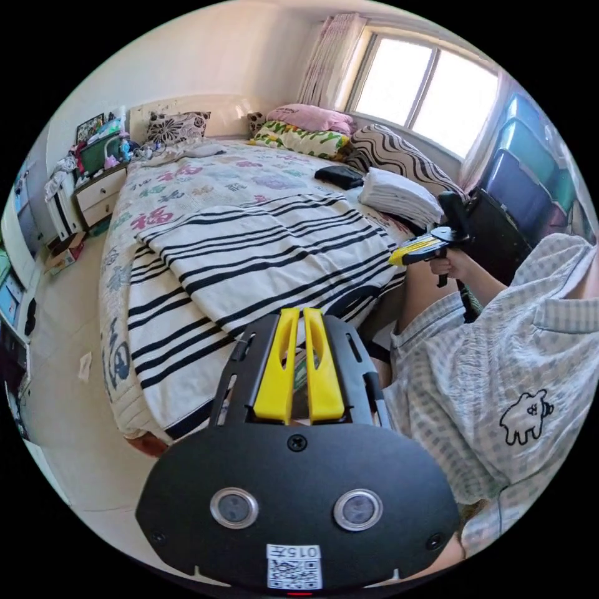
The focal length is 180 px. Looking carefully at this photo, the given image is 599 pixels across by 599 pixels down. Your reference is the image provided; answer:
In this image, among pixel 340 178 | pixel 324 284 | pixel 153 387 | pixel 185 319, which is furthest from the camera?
pixel 340 178

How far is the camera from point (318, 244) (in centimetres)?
35.0

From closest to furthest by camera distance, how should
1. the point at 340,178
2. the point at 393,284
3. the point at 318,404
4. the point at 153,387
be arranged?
the point at 318,404 → the point at 153,387 → the point at 393,284 → the point at 340,178

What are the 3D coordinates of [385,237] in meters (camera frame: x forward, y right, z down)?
(0.472, 0.250, -0.206)

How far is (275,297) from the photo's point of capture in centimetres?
24.4

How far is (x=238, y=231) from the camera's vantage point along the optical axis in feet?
1.02

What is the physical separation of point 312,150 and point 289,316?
1.80 metres

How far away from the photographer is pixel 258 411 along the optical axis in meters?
0.06

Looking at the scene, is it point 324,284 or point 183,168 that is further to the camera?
point 183,168

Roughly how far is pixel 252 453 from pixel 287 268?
0.27m

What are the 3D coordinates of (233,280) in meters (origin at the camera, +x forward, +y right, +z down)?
(0.233, -0.097, -0.035)

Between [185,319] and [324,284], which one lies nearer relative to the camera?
[185,319]

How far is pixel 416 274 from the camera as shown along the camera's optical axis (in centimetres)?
50.1

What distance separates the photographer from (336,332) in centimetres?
9.8

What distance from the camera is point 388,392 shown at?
1.161 feet

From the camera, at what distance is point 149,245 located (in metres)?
0.24

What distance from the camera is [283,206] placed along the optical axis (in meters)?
0.42

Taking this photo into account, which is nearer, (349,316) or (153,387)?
(153,387)

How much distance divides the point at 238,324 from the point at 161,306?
114mm

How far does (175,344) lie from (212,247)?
0.17 m

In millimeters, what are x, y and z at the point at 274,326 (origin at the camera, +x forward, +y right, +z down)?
(104, -17, 12)

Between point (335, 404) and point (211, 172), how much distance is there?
2.926 feet

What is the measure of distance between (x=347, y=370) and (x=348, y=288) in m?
0.26
